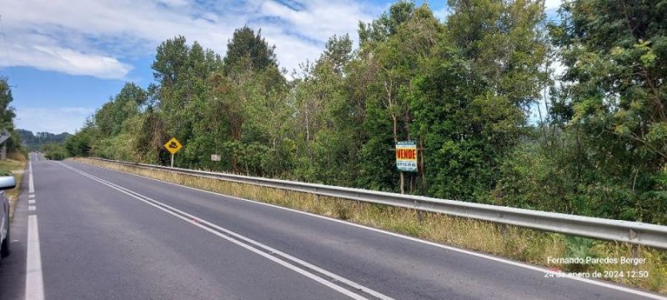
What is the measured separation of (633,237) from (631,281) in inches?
25.8

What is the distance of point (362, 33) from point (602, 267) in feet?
102

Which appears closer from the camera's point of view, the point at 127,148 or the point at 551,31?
the point at 551,31

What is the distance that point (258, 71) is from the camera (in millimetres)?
50312

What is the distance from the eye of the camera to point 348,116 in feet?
58.7

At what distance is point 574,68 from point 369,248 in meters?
5.90

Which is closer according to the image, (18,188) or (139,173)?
(18,188)

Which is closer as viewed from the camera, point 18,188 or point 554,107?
point 554,107

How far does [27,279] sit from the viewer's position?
6.07m

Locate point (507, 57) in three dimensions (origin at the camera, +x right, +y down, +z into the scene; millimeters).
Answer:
(4769, -2527, 12352)

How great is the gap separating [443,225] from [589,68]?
410cm

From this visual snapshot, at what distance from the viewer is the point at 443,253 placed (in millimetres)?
7445

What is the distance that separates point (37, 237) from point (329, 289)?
6728 mm

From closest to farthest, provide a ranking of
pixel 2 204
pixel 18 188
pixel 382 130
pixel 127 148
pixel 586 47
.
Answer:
1. pixel 2 204
2. pixel 586 47
3. pixel 382 130
4. pixel 18 188
5. pixel 127 148

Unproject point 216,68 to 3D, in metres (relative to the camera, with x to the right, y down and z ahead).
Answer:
(-13.80, -9.57, 53.03)

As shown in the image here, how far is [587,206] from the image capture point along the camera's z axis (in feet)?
33.4

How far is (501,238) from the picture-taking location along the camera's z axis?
7875 millimetres

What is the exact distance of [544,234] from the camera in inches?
323

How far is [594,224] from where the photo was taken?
653 centimetres

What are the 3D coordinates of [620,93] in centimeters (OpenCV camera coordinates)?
(570, -112, 893)

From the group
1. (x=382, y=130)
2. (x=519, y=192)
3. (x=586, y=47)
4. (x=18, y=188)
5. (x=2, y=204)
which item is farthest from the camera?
(x=18, y=188)

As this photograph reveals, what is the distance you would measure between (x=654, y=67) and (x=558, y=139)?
322cm

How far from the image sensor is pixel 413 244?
819 cm
